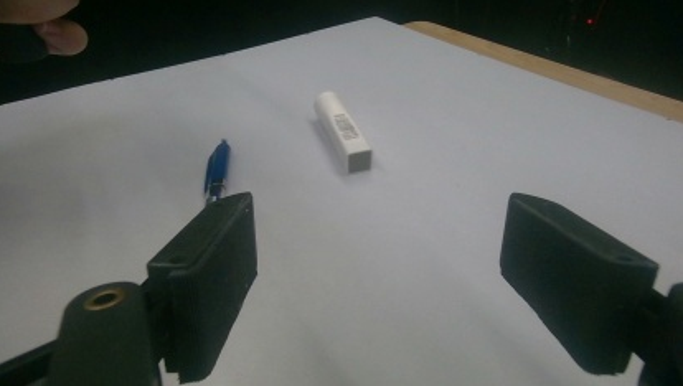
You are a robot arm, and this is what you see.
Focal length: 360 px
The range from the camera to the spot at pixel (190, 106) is 34.5 cm.
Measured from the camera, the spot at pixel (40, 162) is 27.9 cm away.
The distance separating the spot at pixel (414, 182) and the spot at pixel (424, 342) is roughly 11.8 cm.
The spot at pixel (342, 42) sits 47.9 cm from the camera.
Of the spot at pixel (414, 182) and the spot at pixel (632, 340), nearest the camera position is the spot at pixel (632, 340).
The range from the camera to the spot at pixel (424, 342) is 16.6 cm.
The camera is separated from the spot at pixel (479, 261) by 20.0 cm.
